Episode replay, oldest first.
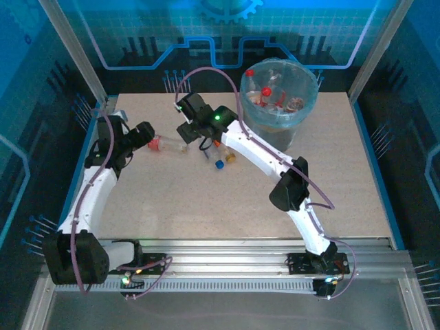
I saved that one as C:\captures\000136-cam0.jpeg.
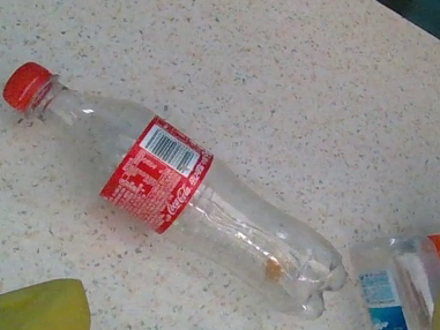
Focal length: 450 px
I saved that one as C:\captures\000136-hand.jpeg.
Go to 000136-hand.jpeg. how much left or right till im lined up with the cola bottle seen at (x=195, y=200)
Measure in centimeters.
For the cola bottle seen at (x=195, y=200): 3.8 cm to the left.
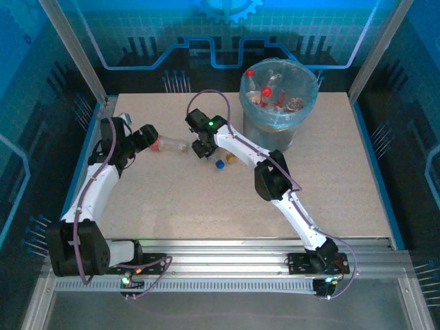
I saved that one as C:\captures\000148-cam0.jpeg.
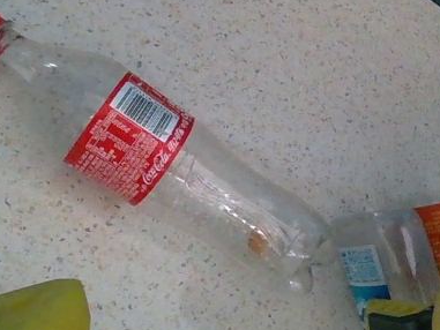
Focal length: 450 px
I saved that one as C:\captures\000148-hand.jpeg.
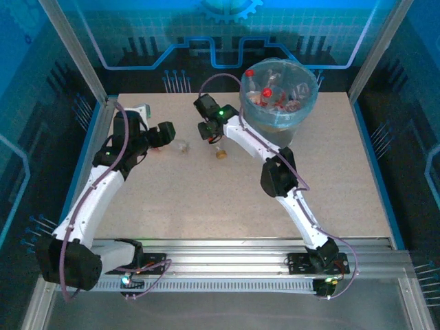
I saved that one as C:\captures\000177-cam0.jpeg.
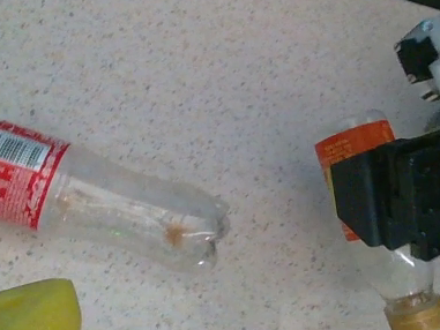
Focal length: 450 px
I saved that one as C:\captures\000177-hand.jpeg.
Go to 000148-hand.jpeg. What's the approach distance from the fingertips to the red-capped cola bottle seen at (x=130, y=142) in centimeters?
13.3 cm more.
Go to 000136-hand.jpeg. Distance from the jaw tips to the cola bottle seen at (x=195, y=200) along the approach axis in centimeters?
Roughly 15.4 cm ahead of the tips.
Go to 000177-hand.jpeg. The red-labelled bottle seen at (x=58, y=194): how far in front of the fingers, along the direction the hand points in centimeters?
16.1 cm in the pointing direction.
